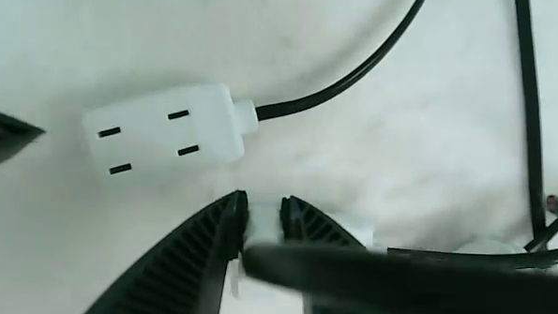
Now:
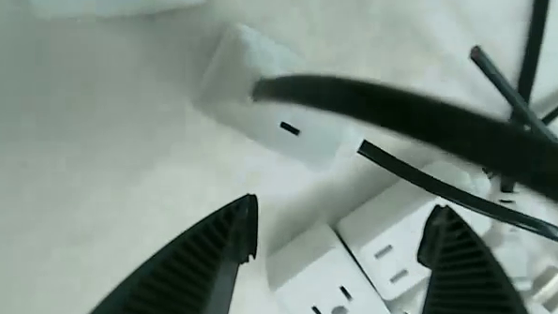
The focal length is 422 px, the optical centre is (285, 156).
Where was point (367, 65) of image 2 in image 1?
[391, 181]
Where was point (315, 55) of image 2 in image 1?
[343, 181]
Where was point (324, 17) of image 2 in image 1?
[345, 147]
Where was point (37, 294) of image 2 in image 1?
out of view
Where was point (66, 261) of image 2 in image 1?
out of view
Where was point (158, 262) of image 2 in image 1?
on the gripper
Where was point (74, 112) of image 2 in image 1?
hidden
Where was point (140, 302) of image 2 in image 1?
on the gripper
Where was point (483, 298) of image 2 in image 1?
on the gripper
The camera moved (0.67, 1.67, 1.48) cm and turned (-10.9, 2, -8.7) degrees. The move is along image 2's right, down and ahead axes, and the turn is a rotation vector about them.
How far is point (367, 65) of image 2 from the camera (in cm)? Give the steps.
In image 1: (391, 181)
Lens distortion: small
With the camera's turn undone = (391, 181) rotated by (10.9, -2, 8.7) degrees = (377, 115)
Disparity in y = 115 - 65 = 50 px
Pixels from centre = 115 - 156 = -41 px
Depth = (focal length * move down - pixels from centre * move ahead) / disparity = (422 * 1.67 - (-41) * 1.48) / 50 = (704.74 - (-60.68)) / 50 = 765.42 / 50 = 15.3 cm
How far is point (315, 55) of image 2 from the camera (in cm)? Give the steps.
In image 1: (343, 181)
Lens distortion: small
With the camera's turn undone = (343, 181) rotated by (10.9, -2, 8.7) degrees = (330, 108)
Disparity in y = 108 - 55 = 53 px
Pixels from centre = 108 - 156 = -48 px
Depth = (focal length * move down - pixels from centre * move ahead) / disparity = (422 * 1.67 - (-48) * 1.48) / 53 = (704.74 - (-71.04)) / 53 = 775.78 / 53 = 14.6 cm
